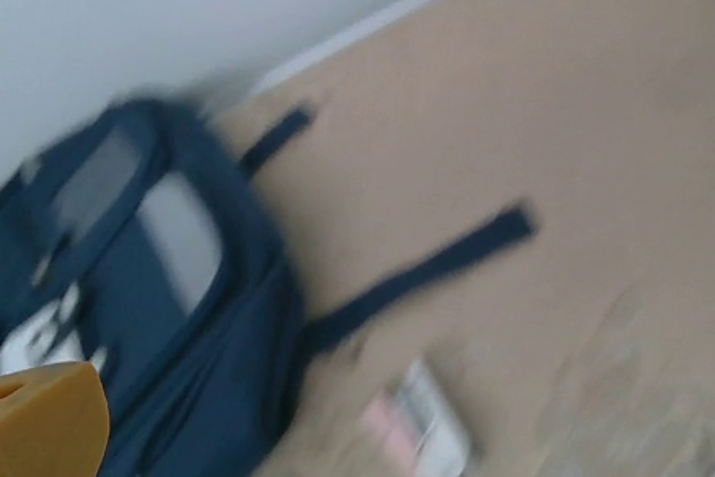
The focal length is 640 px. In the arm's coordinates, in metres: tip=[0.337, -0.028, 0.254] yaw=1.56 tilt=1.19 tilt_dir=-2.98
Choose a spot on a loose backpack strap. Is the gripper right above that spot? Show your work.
Loose backpack strap: pixel (425, 266)
Going straight down, the gripper lands: below the image
Error right in the image ≈ -0.098 m
Error up in the image ≈ 0.175 m
Image right, in the arm's axes = (cos(yaw), sin(yaw)) = (cos(1.56), sin(1.56)) = (0.011, 1.000)
Image up, in the arm's axes = (-sin(yaw), cos(yaw)) = (-1.000, 0.011)
Move = error right × image right + error up × image up = -0.098 × (0.011, 1.000) + 0.175 × (-1.000, 0.011) = (-0.176, -0.096) m
New position = tip + move = (0.337, -0.028) + (-0.176, -0.096) = (0.161, -0.124) m
Length of the move = √((-0.176)² + (-0.096)²) = 0.200 m
Lined up (within 0.02 m)? 0.200 ≥ 0.02, so no
